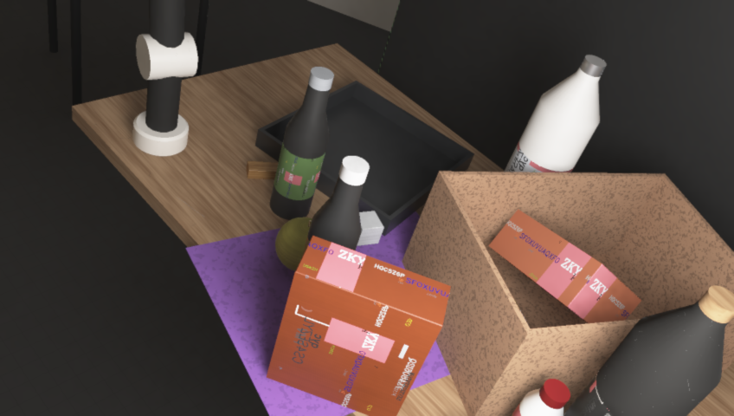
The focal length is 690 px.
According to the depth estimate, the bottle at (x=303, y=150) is 92.2 cm from the camera.
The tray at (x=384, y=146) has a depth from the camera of 119.8 cm.
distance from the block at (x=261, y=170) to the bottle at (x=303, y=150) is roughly 14.5 cm
